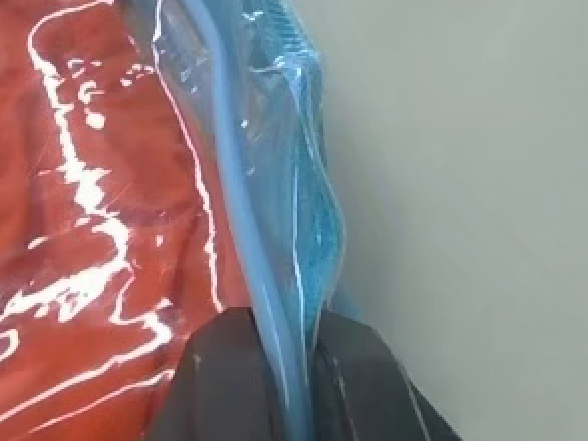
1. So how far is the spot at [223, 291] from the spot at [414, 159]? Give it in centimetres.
6.8 cm.
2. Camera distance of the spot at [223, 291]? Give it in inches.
3.9 in.
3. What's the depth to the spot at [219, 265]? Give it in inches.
4.0 in.
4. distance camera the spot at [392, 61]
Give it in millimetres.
180 mm.
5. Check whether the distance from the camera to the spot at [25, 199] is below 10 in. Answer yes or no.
Yes.
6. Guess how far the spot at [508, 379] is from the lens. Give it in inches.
4.7 in.
